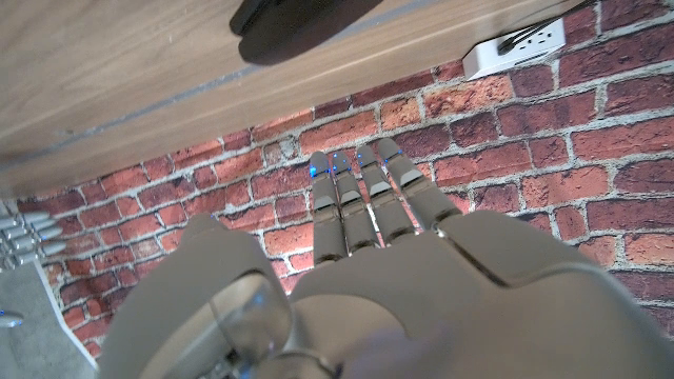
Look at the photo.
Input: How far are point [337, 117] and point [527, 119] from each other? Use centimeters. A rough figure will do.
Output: About 40 cm, straight-line.
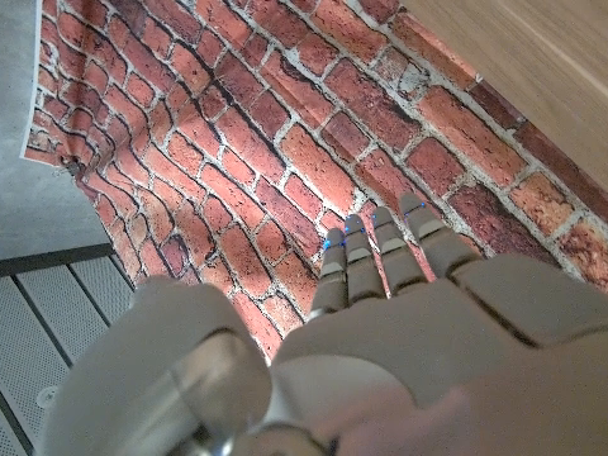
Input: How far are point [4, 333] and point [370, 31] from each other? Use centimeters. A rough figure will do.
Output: About 159 cm, straight-line.
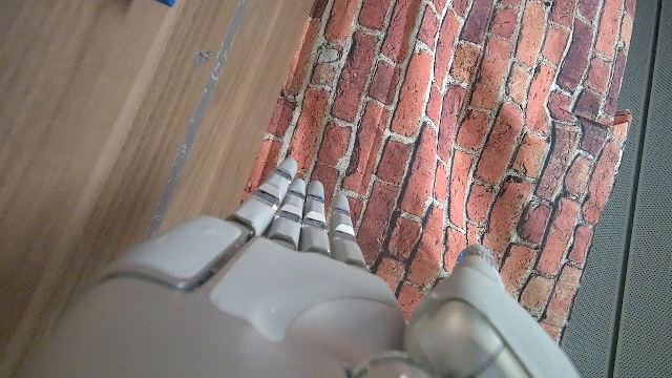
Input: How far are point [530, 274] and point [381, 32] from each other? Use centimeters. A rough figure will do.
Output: About 67 cm, straight-line.
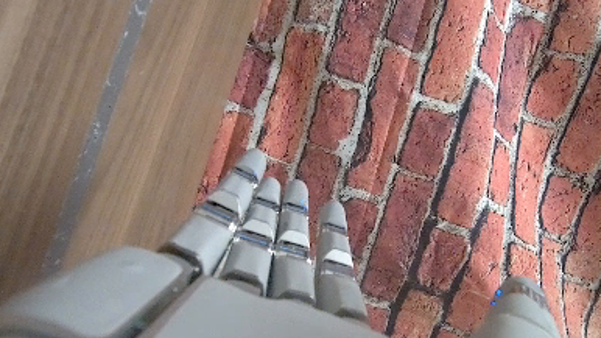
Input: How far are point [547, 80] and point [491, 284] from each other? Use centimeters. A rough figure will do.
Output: About 32 cm, straight-line.
